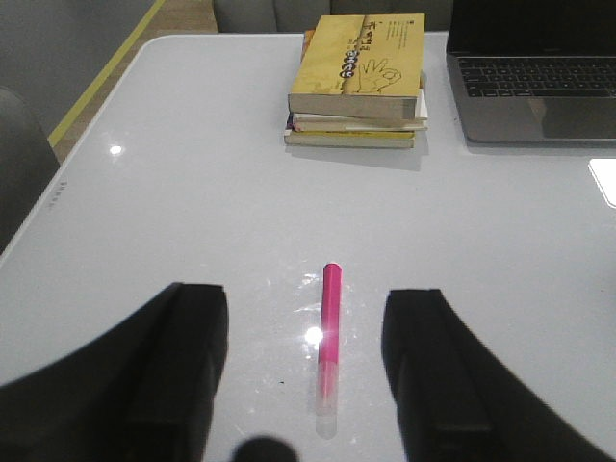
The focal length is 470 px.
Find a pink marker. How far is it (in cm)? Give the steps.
Position in the image: (332, 271)
Endpoints: (326, 415), (332, 263)
Apparent size = √((332 − 326)² + (415 − 263)²) = 152 px
True size ≈ 12.5 cm
Distance = focal length × true size ÷ apparent size = 470 × 12.5 ÷ 152 = 38.7 cm
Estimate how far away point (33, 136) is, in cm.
68.4
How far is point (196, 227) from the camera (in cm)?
48.3
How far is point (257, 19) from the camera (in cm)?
95.5
